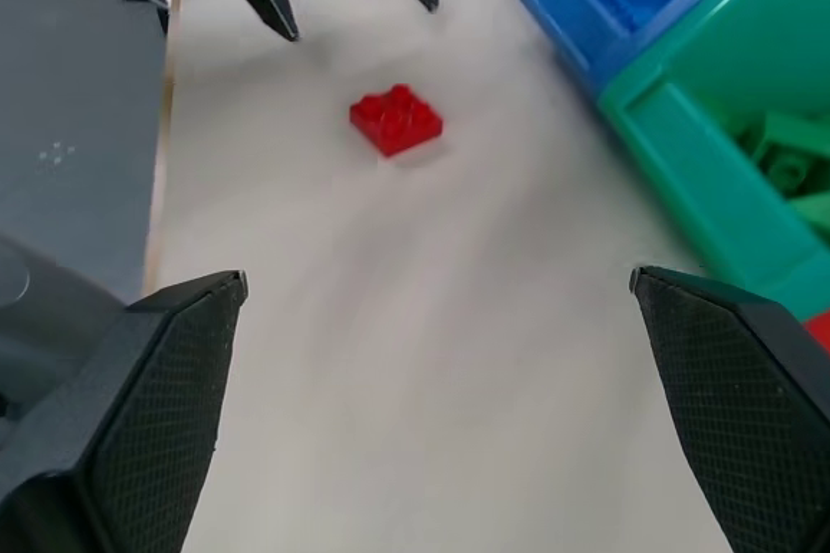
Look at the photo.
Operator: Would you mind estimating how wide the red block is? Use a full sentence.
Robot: The physical width of the red block comes out to 3.3 cm.
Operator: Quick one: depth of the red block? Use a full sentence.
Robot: The z-distance from the camera to the red block is 25.8 cm.
